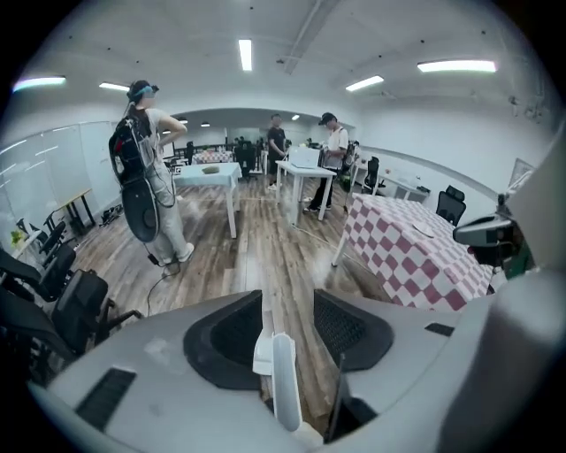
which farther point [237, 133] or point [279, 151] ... Point [237, 133].
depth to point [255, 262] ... 1.27 m.
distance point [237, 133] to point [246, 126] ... 0.41 m.
